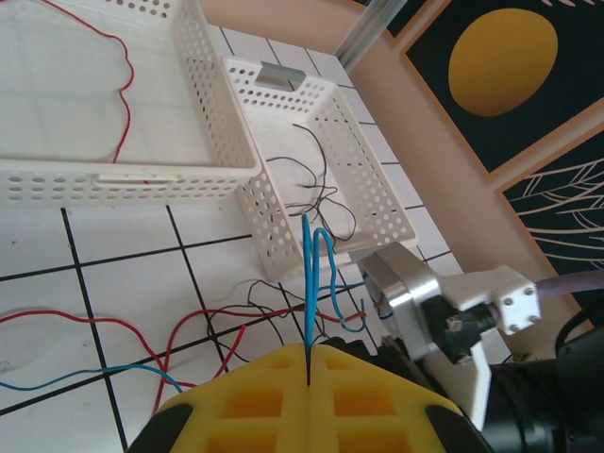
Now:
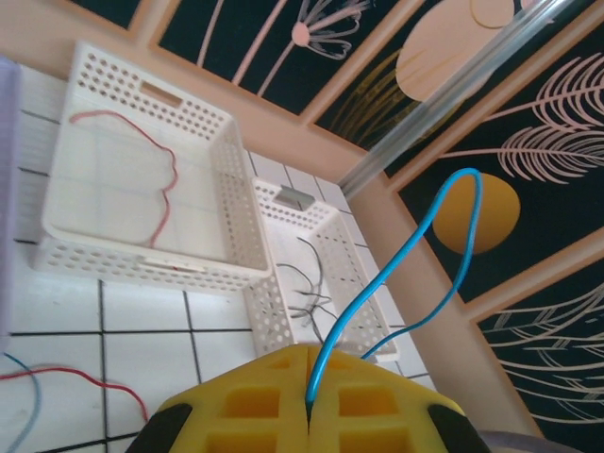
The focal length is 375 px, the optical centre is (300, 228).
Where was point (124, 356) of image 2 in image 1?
[108, 286]
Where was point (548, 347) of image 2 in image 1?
[585, 208]
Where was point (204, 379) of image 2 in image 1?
[205, 296]
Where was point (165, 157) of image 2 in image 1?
[114, 47]
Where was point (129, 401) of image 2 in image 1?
[123, 332]
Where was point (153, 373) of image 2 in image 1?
[145, 299]
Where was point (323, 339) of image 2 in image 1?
[333, 232]
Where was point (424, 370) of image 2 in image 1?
[446, 248]
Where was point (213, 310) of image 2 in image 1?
[204, 220]
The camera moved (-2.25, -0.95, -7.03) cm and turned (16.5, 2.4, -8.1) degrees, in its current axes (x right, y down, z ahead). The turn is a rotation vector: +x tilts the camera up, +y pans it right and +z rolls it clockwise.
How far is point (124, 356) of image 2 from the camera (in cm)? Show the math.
In image 1: (108, 286)
Lens distortion: small
Without the rotation = (108, 286) rotated by (-16.5, -2.4, 8.1) degrees = (56, 374)
Disparity in x = 56 - 124 = -68 px
Pixels from centre = 56 - 300 = -244 px
Depth = (focal length × move right - pixels from centre × move ahead) / disparity = (375 × (-2.25) - (-244) × (-7.03)) / (-68) = (-843.75 - 1715.32) / (-68) = -2559.07 / (-68) = 37.6 cm
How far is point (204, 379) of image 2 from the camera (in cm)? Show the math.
In image 1: (205, 296)
Lens distortion: small
Without the rotation = (205, 296) rotated by (-16.5, -2.4, 8.1) degrees = (160, 401)
Disparity in x = 160 - 204 = -44 px
Pixels from centre = 160 - 300 = -140 px
Depth = (focal length × move right - pixels from centre × move ahead) / disparity = (375 × (-2.25) - (-140) × (-7.03)) / (-44) = (-843.75 - 984.2) / (-44) = -1827.95 / (-44) = 41.5 cm
